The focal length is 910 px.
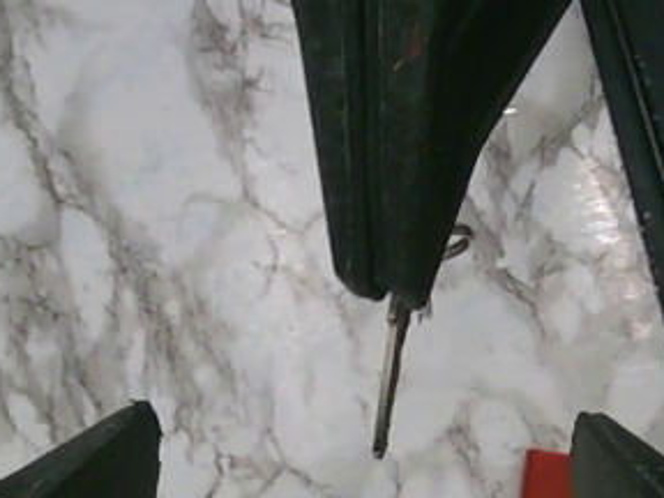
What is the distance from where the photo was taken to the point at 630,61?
0.488 metres

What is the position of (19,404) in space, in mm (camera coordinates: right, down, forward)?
(-163, 82, 480)

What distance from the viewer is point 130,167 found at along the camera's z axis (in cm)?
51.1

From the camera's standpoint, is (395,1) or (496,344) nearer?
(395,1)

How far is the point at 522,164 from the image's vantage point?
0.479 m

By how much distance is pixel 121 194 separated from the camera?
0.507 metres

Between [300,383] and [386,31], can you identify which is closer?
[386,31]

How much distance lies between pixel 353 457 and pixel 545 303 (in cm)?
12.5

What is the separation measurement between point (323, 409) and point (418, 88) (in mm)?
352

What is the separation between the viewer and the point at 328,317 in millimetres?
470

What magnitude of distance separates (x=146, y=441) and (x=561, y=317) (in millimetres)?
339

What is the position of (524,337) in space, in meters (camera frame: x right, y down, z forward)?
(0.098, 0.045, 0.451)

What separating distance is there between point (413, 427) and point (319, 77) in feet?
1.131

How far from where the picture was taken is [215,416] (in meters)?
0.463

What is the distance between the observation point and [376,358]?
0.460 meters

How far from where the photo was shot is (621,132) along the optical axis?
47.8cm

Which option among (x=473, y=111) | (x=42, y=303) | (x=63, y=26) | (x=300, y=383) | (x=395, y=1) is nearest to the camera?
(x=395, y=1)

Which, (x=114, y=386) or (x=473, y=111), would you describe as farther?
(x=114, y=386)

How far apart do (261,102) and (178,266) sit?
102mm

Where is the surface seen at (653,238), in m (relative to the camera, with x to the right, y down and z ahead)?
(0.167, -0.005, 0.459)

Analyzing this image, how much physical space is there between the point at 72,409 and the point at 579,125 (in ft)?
1.004

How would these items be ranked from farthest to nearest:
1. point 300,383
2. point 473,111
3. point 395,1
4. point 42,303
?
1. point 42,303
2. point 300,383
3. point 473,111
4. point 395,1

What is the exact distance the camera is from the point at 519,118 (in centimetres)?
48.6
